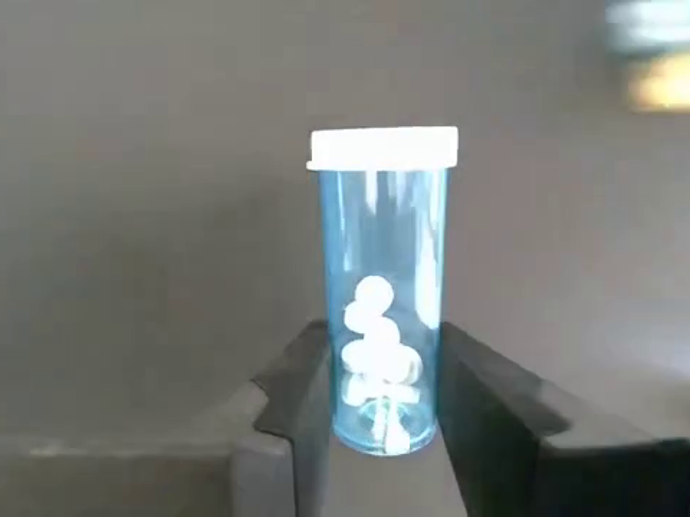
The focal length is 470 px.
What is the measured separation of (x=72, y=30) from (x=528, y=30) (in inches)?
5.94

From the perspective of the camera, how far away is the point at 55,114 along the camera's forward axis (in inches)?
4.20

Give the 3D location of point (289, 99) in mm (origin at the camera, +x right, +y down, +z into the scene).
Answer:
(-16, -45, 133)

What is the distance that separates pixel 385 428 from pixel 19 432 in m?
0.088

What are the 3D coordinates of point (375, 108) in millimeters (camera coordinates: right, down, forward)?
(10, -47, 146)

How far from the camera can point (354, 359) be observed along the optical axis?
91 mm

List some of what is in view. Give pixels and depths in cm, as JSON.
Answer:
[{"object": "teal-blue medicine bottle", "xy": [383, 293], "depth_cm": 8.7}]

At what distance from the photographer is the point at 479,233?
17.0 centimetres

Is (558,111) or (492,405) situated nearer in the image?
(492,405)

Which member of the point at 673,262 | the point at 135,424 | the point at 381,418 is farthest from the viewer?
the point at 673,262

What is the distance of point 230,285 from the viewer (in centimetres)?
12.9

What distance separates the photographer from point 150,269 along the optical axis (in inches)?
4.67

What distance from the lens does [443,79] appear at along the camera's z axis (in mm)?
157

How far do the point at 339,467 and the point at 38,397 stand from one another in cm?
9.0

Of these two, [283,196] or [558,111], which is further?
[558,111]

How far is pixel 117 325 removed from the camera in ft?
0.381

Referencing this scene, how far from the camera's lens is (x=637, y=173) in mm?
210

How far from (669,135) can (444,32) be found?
135 millimetres
